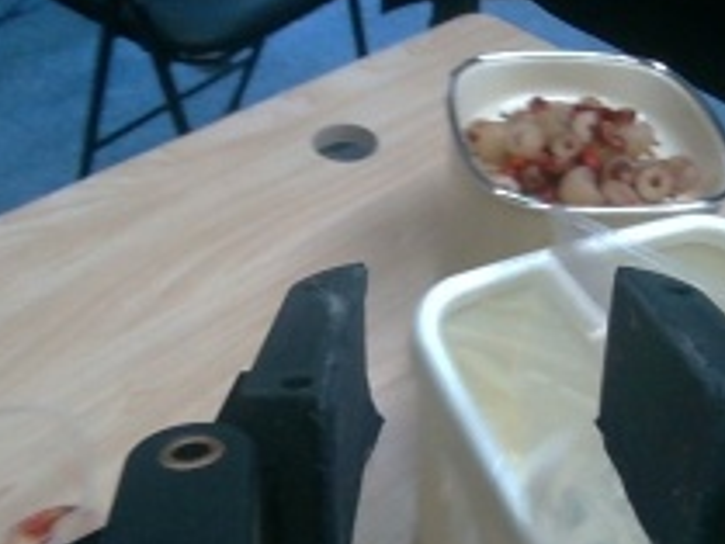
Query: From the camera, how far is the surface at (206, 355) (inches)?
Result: Its depth is about 17.3 inches.
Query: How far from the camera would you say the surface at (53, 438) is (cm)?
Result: 39.4 centimetres from the camera.
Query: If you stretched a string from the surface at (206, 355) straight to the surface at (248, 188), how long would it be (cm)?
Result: My estimate is 15.1 centimetres.
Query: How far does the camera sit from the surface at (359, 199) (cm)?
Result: Estimated at 54.0 centimetres.
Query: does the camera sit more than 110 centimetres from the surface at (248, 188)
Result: no
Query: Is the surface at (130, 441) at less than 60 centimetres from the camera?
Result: yes
